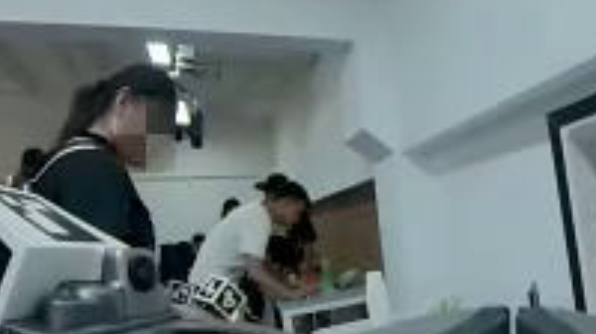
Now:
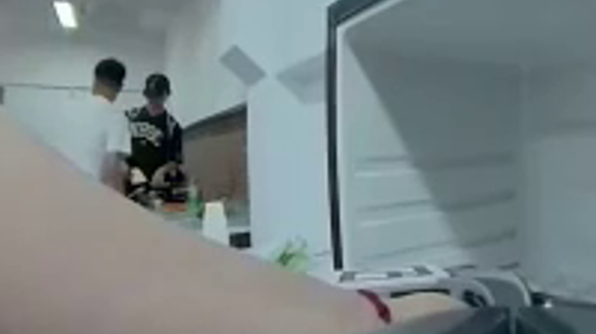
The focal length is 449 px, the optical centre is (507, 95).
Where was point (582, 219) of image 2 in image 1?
out of view
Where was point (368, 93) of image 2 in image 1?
[589, 171]
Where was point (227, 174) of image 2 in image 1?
[354, 245]
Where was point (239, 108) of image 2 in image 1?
[365, 184]
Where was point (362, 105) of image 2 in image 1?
[586, 180]
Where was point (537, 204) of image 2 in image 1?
out of view
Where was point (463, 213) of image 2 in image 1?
out of view
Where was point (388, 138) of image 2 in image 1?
out of view
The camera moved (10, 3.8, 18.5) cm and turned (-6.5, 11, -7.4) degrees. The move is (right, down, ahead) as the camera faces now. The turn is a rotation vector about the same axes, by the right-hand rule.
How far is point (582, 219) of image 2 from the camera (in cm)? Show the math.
Same point in image 1: out of view, so can't triangulate
Depth ~ 42.8 cm
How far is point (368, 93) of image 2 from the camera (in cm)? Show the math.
Same point in image 1: (589, 171)
Lens distortion: small
Without the rotation = (589, 171) rotated by (6.5, -11, 7.4) degrees = (495, 123)
Disparity in x = 495 - 368 = 127 px
Pixels from centre = 495 - 507 = -12 px
Depth = (focal length * move right - pixels from centre * move ahead) / disparity = (449 * 10 - (-12) * 18.5) / 127 = (4490 - (-222)) / 127 = 4712 / 127 = 37.1 cm
